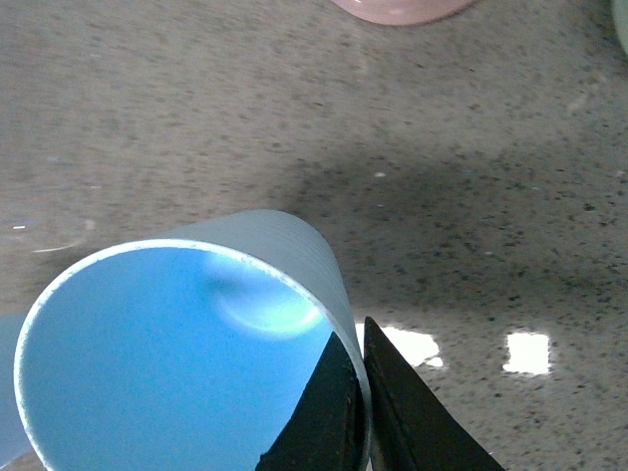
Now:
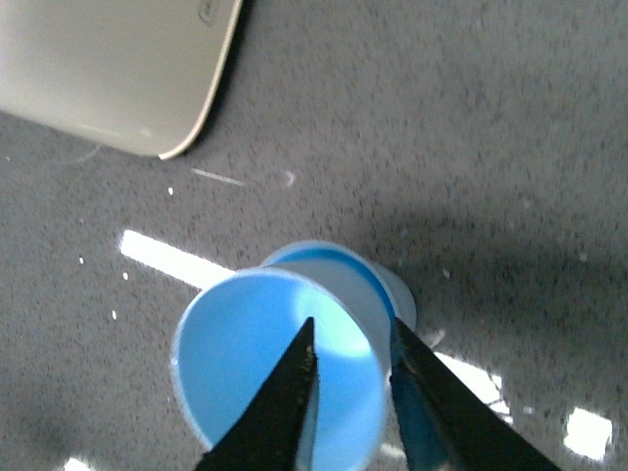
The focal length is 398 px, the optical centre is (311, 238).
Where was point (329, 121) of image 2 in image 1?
[8, 179]
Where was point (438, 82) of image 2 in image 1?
[79, 117]
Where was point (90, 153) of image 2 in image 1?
out of view
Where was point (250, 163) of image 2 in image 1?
out of view
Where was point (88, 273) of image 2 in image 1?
out of view
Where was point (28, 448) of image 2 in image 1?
out of view
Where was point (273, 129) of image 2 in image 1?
out of view
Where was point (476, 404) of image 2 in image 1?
on the gripper
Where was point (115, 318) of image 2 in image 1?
out of view
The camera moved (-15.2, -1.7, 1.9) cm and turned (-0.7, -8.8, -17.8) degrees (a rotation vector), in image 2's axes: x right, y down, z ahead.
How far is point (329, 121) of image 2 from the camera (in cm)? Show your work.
Same point in image 1: (8, 179)
Lens distortion: small
With the camera's turn undone = (8, 179) rotated by (0.7, 8.8, 17.8) degrees = (123, 107)
Disparity in x = 123 − 329 = -206 px
Pixels from centre = 123 − 311 = -188 px
Depth = (focal length × move right − pixels from centre × move ahead) ÷ disparity = (398 × (-15.2) − (-188) × 1.9) ÷ (-206) = (-6049.6 − (-357.2)) ÷ (-206) = -5692.4 ÷ (-206) = 27.6 cm
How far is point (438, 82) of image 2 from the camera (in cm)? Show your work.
Same point in image 1: (79, 117)
Lens distortion: small
With the camera's turn undone = (79, 117) rotated by (0.7, 8.8, 17.8) degrees = (197, 67)
Disparity in x = 197 − 438 = -241 px
Pixels from centre = 197 − 311 = -114 px
Depth = (focal length × move right − pixels from centre × move ahead) ÷ disparity = (398 × (-15.2) − (-114) × 1.9) ÷ (-241) = (-6049.6 − (-216.6)) ÷ (-241) = -5833 ÷ (-241) = 24.2 cm
